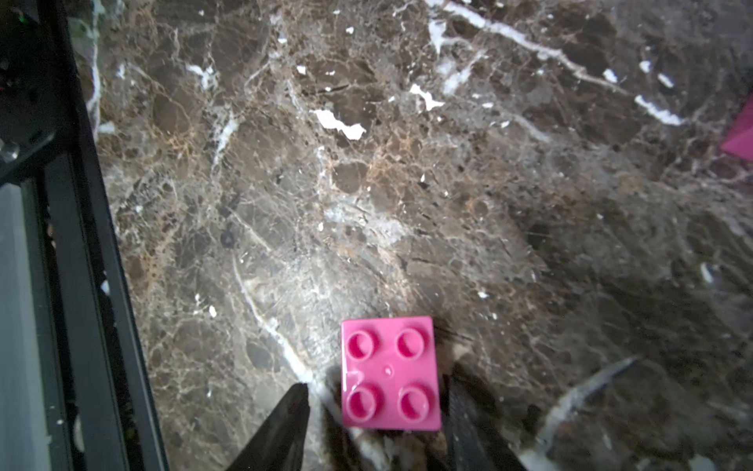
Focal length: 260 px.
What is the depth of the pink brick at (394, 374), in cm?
8.5
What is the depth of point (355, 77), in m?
0.139
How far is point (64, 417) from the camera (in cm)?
13.1
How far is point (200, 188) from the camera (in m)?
0.145
